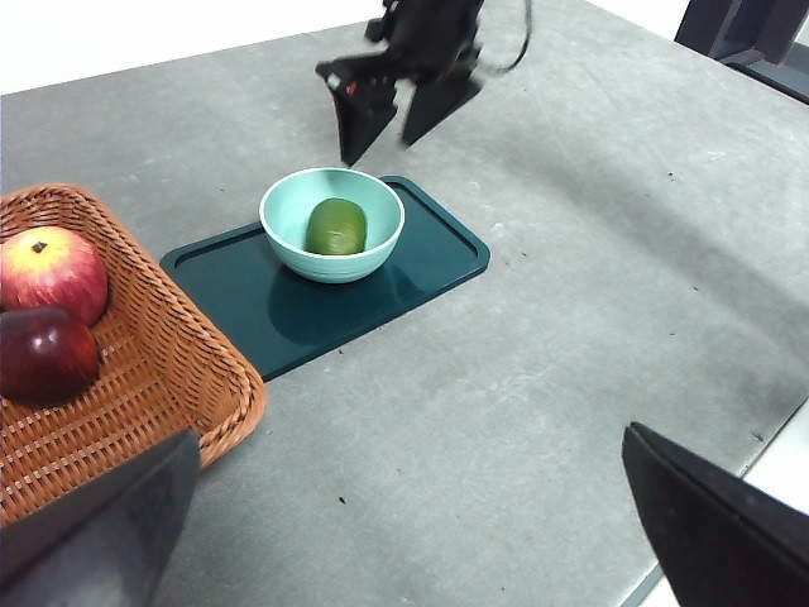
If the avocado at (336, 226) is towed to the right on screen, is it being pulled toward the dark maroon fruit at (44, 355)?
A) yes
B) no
B) no
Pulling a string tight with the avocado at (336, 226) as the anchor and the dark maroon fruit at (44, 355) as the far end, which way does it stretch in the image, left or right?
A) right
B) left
B) left
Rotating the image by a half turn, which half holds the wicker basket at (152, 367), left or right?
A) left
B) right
B) right
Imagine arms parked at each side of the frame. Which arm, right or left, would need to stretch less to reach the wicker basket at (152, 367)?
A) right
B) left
B) left
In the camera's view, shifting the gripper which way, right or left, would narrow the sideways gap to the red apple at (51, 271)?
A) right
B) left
B) left
